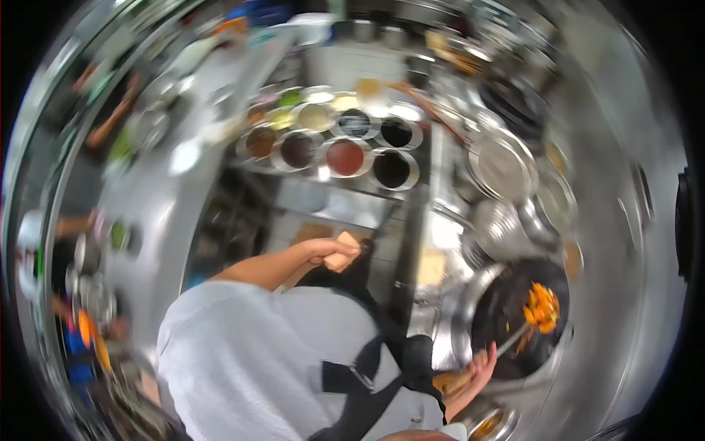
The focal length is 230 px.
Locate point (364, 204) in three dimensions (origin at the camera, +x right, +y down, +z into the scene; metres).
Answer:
(0.095, -0.110, 1.291)

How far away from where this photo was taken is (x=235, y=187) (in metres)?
0.975

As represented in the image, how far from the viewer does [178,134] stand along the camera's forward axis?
753 millimetres

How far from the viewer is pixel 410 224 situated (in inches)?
45.99

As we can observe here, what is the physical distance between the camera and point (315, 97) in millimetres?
814

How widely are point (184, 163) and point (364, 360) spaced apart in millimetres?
933

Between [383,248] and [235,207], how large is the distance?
0.979 meters

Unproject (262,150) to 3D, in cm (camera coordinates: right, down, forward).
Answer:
(-30.3, -25.8, 73.6)

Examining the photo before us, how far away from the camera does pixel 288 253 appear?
0.507 m

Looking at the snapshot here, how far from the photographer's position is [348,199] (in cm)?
119.3

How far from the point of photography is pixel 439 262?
70.9cm

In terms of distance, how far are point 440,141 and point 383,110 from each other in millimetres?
275

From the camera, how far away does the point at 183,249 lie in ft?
2.188

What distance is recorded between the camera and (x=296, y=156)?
28.58 inches

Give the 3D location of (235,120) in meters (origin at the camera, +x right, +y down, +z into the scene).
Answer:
(-0.454, -0.416, 0.765)

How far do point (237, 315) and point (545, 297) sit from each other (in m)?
0.838

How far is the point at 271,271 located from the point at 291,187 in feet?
2.245

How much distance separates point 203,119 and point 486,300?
4.281 ft
